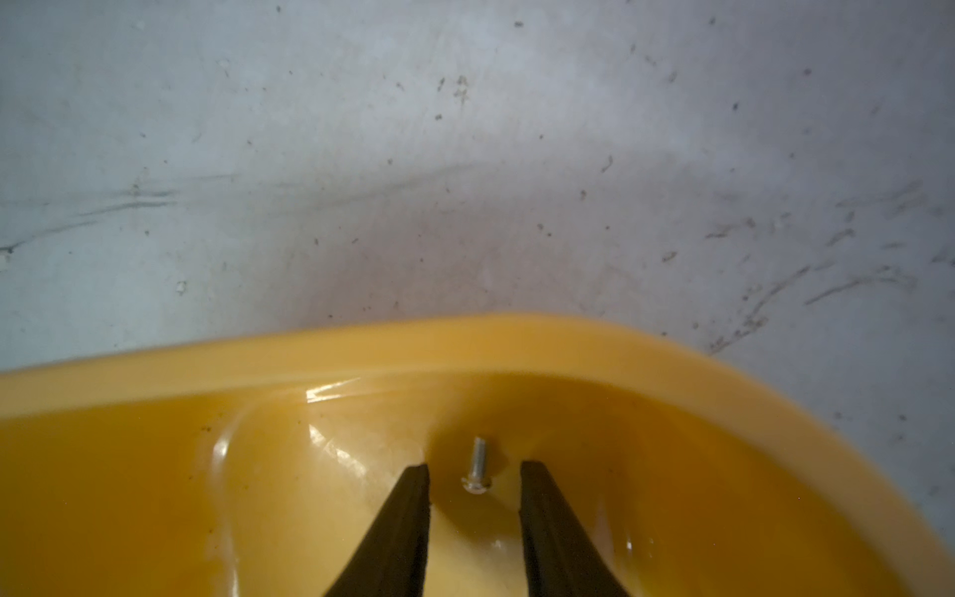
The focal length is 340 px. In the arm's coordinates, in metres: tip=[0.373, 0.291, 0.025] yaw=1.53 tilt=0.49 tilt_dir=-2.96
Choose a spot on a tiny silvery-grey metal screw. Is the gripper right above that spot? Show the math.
Tiny silvery-grey metal screw: at (475, 481)
Where the gripper would land: (475, 477)
Gap right in the picture ≈ 0.000 m
Gap up in the picture ≈ -0.001 m
Picture right, in the arm's axes = (cos(yaw), sin(yaw)) = (cos(1.53), sin(1.53)) = (0.041, 0.999)
Picture up, in the arm's axes = (-sin(yaw), cos(yaw)) = (-0.999, 0.041)
Move = gap right × picture right + gap up × picture up = 0.000 × (0.041, 0.999) + (-0.001) × (-0.999, 0.041) = (0.001, 0.000) m
New position = tip + move = (0.373, 0.291) + (0.001, 0.000) = (0.374, 0.291) m
Distance to move = √(0.001² + 0.000²) = 0.001 m
Lined up (within 0.02 m)? 0.001 < 0.02, so yes
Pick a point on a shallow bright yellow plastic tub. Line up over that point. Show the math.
Shallow bright yellow plastic tub: at (200, 469)
Where the gripper would land: (475, 477)
Gap right in the picture ≈ -0.089 m
Gap up in the picture ≈ -0.003 m
Picture right, in the arm's axes = (cos(yaw), sin(yaw)) = (cos(1.53), sin(1.53)) = (0.041, 0.999)
Picture up, in the arm's axes = (-sin(yaw), cos(yaw)) = (-0.999, 0.041)
Move = gap right × picture right + gap up × picture up = -0.089 × (0.041, 0.999) + (-0.003) × (-0.999, 0.041) = (-0.001, -0.089) m
New position = tip + move = (0.373, 0.291) + (-0.001, -0.089) = (0.372, 0.202) m
Distance to move = √((-0.001)² + (-0.089)²) = 0.089 m
Lined up already (within 0.02 m)? 0.089 ≥ 0.02, so no
